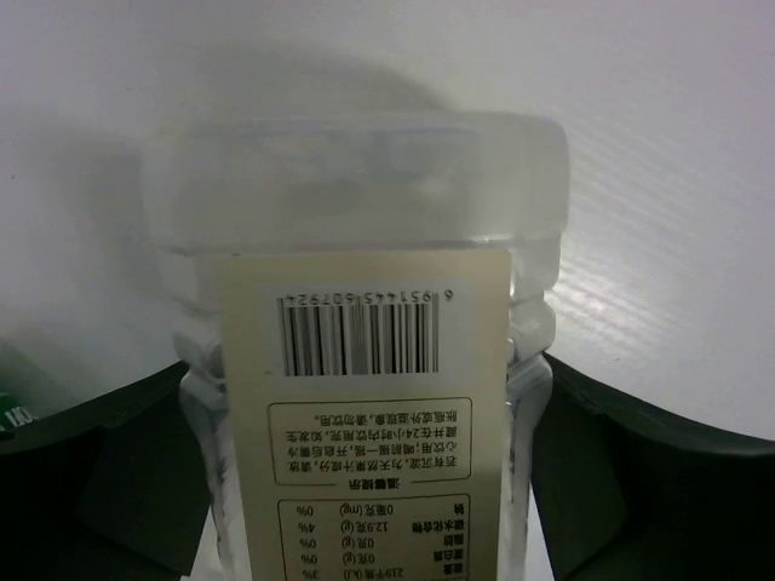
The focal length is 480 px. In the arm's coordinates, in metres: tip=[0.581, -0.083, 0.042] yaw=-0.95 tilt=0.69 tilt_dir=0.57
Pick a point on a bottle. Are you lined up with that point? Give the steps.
Bottle: pixel (363, 363)
Spot straight below the gripper: (370, 349)
Offset right in the picture ≈ 0.000 m
Offset up in the picture ≈ 0.019 m (as if seen from straight overhead; perspective puts the point's pixel below the landing spot)
Picture right, in the arm's axes = (cos(yaw), sin(yaw)) = (cos(-0.95), sin(-0.95)) = (0.582, -0.813)
Picture up, in the arm's axes = (-sin(yaw), cos(yaw)) = (0.813, 0.582)
Move = offset right × picture right + offset up × picture up = 0.000 × (0.582, -0.813) + 0.019 × (0.813, 0.582) = (0.015, 0.011) m
Goal = tip + move = (0.581, -0.083) + (0.015, 0.011) = (0.596, -0.072) m
Length of the move = √(0.015² + 0.011²) = 0.019 m
Lined up (within 0.02 m)? 0.019 < 0.02, so yes
